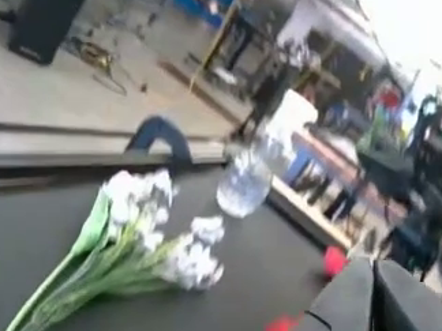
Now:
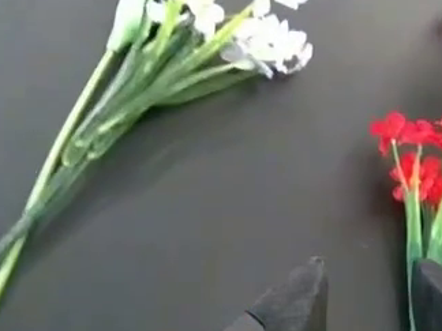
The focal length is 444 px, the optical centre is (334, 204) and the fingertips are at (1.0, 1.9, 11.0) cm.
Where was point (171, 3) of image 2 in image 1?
[126, 227]
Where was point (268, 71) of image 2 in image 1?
[188, 283]
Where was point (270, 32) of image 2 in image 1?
[195, 255]
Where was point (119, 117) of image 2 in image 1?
[83, 293]
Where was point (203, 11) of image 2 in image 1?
[150, 235]
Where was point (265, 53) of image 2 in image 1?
[188, 270]
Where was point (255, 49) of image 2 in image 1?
[181, 267]
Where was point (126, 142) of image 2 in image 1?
[79, 316]
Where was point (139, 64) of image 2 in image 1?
[98, 262]
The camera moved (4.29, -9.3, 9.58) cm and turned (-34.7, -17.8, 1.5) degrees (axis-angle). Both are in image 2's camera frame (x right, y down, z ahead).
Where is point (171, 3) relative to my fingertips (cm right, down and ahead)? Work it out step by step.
In image 1: (126, 227)
Lens distortion: small
Corrected for the turn = (126, 227) rotated by (34.7, 17.8, -1.5) degrees = (258, -56)
Parallax in x = 258 − 171 = 87 px
Pixels from centre = 258 − 334 = -76 px
Depth = (focal length × move right − pixels from centre × move ahead) ÷ parallax = (444 × 4.29 − (-76) × 9.58) ÷ 87 = (1904.76 − (-728.08)) ÷ 87 = 2632.84 ÷ 87 = 30.3 cm
Right of the camera ≈ -11.2 cm
Down from the camera ≈ -13.8 cm
Offset = (right, down, depth) − fingertips = (-11.2, -13.8, 30.3) − (1.0, 1.9, 11.0) = (-12.2, -15.7, 19.3) cm
Between the fingers? no
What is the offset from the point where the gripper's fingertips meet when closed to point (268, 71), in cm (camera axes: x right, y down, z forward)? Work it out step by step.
In image 1: (188, 283)
Lens distortion: small
Corrected for the turn = (188, 283) rotated by (34.7, 17.8, -1.5) degrees = (328, 4)
Parallax in y = 4 − 71 = -67 px
Pixels from centre = 4 − 204 = -200 px
Depth = (focal length × move down − pixels from centre × move ahead) ÷ parallax = (444 × (-9.3) − (-200) × 9.58) ÷ (-67) = (-4129.2 − (-1916)) ÷ (-67) = -2213.2 ÷ (-67) = 33.0 cm
Right of the camera = (x − centre x) × depth ÷ focal length = (268 − 334) × 33.0 ÷ 444 = -4.9 cm
Down from the camera = (y − centre y) × depth ÷ focal length = (71 − 204) × 33.0 ÷ 444 = -9.9 cm
Offset = (right, down, depth) − fingertips = (-4.9, -9.9, 33.0) − (1.0, 1.9, 11.0) = (-5.9, -11.8, 22.0) cm
Between the fingers? no
